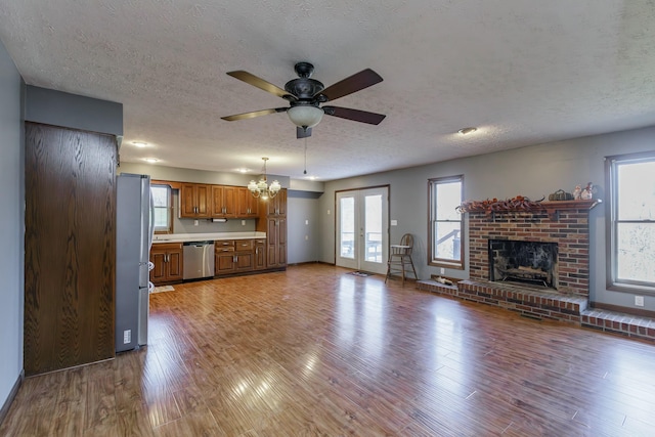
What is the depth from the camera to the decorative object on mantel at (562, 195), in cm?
417.2
